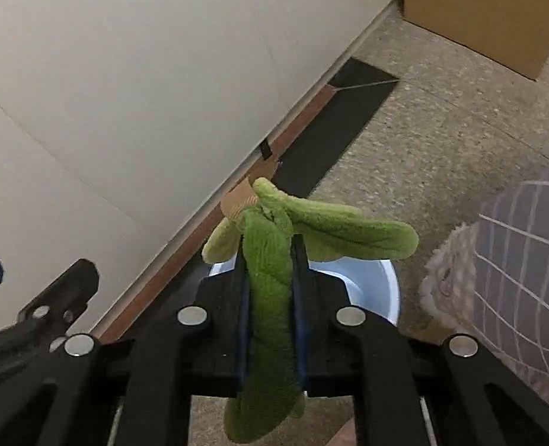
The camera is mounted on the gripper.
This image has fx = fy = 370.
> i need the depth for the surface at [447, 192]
approximately 0.720 meters
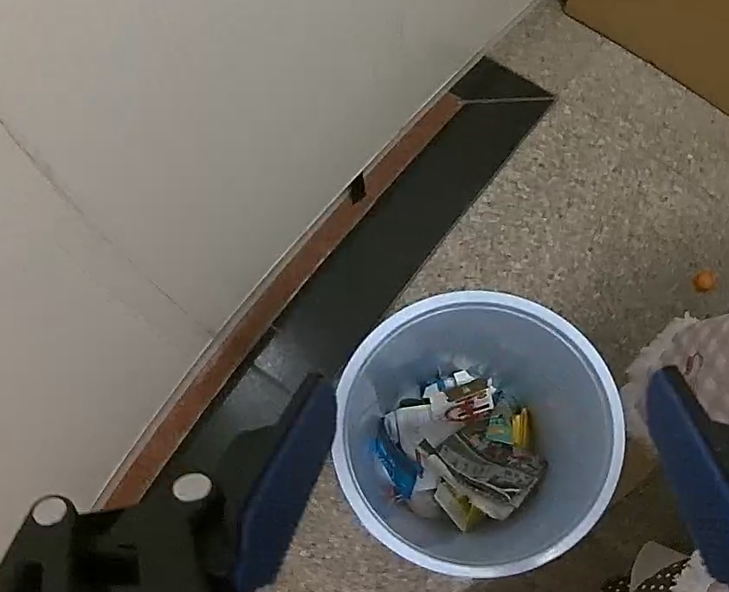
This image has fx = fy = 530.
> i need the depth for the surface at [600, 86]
approximately 0.844 meters
